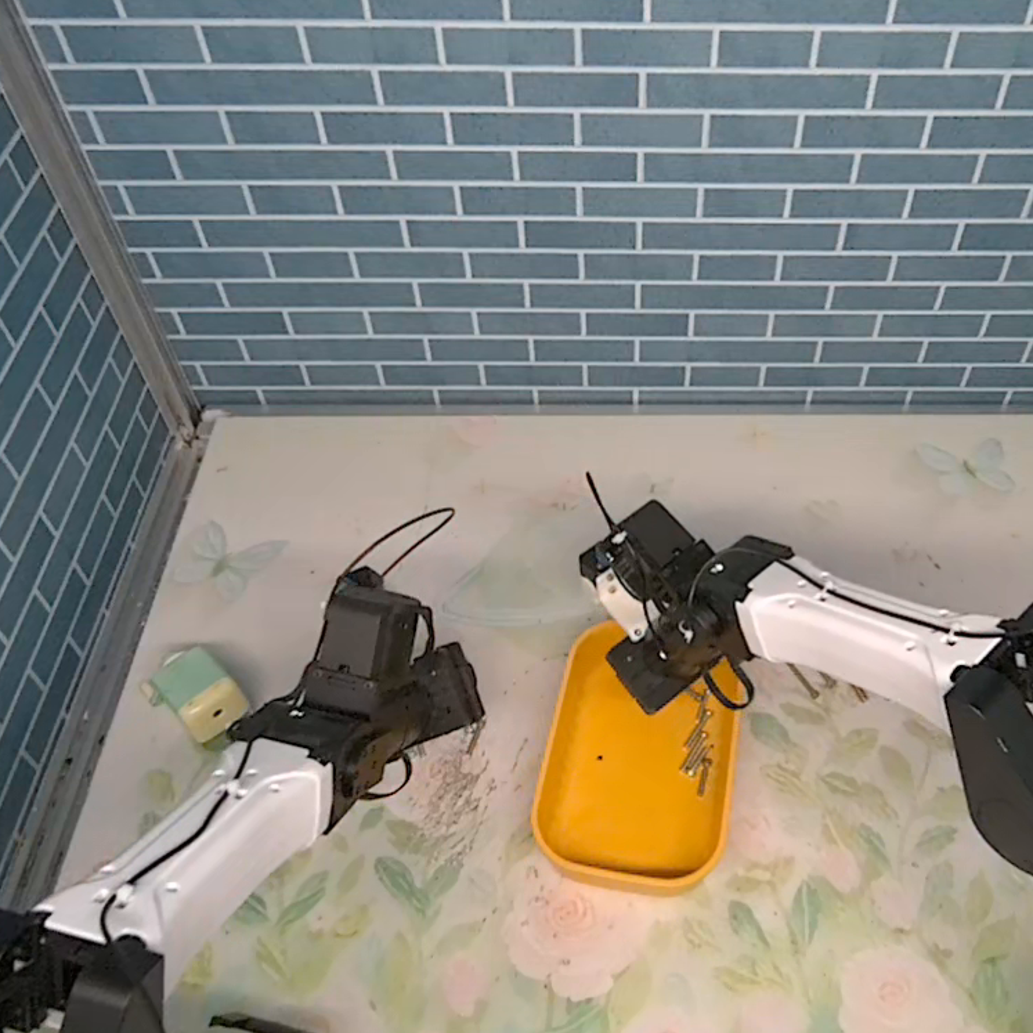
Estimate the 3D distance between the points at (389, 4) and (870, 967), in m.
0.919
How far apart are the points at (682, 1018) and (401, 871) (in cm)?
26.5
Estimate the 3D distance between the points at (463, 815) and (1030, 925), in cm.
49.5
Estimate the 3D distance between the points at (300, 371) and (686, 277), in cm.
47.9
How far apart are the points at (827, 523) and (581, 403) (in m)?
0.350
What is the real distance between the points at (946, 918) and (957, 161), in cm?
70.9
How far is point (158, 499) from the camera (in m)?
1.204
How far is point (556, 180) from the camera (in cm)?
102.8
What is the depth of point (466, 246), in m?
1.093
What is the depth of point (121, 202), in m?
1.048
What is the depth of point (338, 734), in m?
0.632
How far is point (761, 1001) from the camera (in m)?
0.818
